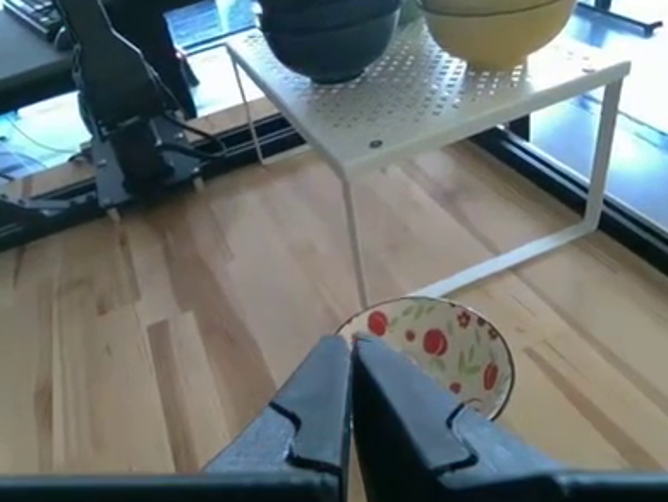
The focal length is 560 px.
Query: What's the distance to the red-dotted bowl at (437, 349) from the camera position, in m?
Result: 0.409 metres
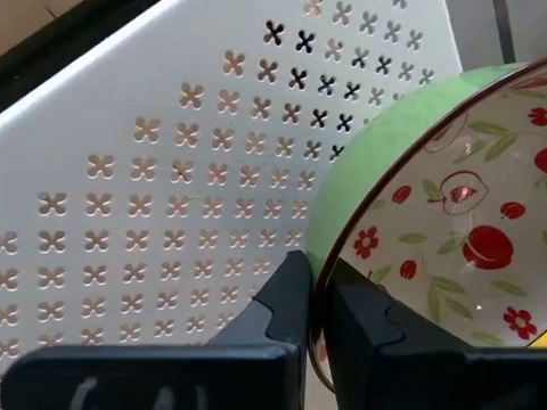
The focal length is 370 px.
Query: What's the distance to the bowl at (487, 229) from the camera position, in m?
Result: 0.149 metres
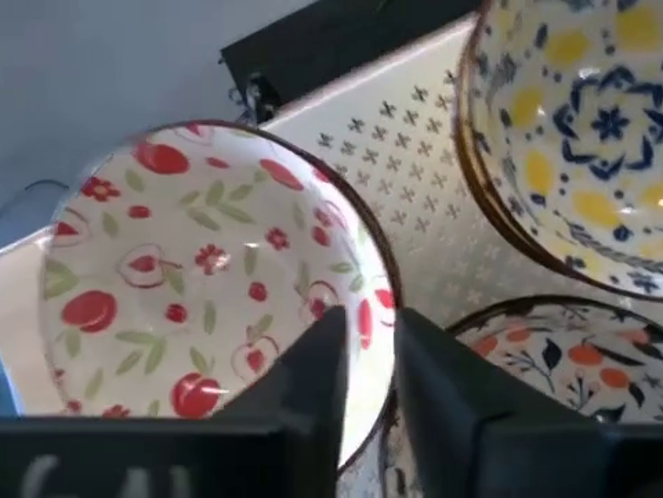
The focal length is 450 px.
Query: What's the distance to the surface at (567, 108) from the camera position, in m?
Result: 0.164 metres
